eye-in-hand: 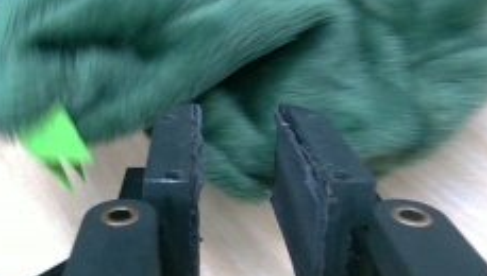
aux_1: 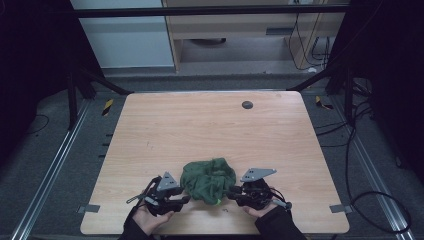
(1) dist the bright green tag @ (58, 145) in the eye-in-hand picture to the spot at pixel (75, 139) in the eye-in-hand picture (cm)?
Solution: 0.6 cm
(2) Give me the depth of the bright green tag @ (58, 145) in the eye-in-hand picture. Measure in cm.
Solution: 13.2 cm
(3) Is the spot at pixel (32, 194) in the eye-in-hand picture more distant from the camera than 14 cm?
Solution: Yes
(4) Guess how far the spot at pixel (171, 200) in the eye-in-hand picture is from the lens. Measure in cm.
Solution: 7.2 cm
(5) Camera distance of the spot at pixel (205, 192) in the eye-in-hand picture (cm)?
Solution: 16.8 cm
